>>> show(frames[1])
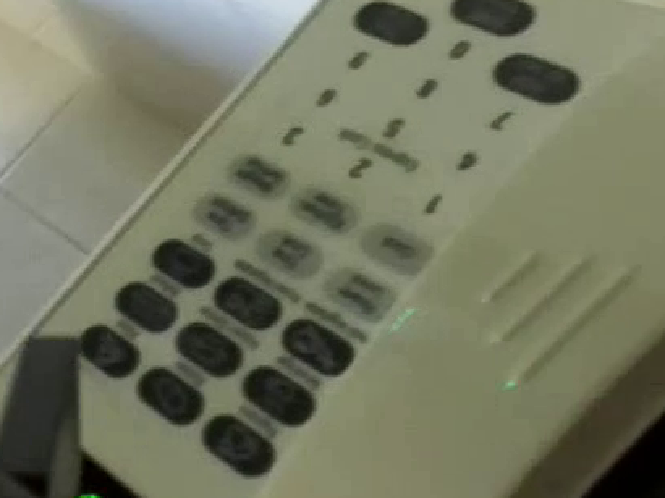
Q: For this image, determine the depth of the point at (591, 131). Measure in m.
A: 0.215
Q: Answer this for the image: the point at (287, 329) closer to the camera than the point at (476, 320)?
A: no
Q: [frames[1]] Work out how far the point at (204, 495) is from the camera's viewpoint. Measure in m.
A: 0.216
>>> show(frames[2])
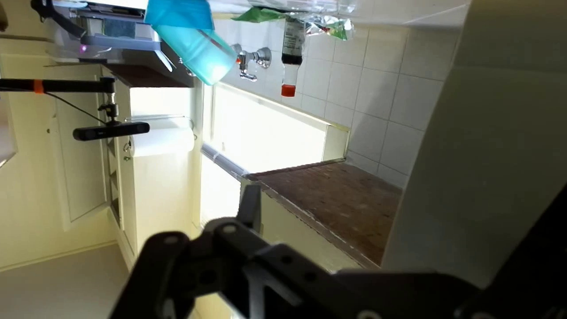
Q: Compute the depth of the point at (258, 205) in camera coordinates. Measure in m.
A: 0.138
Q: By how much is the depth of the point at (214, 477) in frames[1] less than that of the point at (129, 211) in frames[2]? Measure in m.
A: 1.650
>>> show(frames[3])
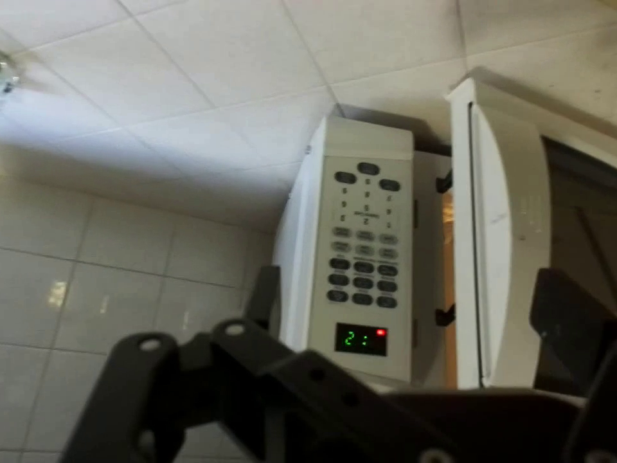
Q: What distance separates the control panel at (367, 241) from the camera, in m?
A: 0.374
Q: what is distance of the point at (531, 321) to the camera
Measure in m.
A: 0.160
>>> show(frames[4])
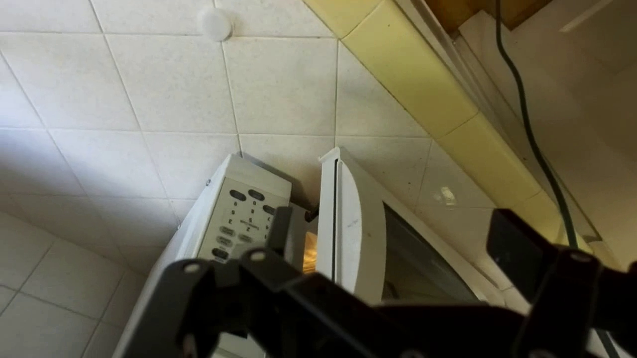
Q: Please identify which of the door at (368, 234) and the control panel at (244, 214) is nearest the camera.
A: door
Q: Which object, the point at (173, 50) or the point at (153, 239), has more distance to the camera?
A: point at (153, 239)
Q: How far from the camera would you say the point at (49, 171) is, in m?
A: 0.449
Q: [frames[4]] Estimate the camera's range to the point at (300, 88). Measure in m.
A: 0.363
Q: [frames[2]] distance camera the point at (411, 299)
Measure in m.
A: 0.085
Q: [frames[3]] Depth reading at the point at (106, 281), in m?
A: 0.614
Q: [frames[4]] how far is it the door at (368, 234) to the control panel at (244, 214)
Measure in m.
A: 0.142
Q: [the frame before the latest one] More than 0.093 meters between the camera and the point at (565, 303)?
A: yes
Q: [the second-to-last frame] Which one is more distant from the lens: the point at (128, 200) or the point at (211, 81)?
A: point at (128, 200)
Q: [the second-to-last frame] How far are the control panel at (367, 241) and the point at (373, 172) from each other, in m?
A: 0.063
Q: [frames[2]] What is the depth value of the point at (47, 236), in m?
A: 2.200
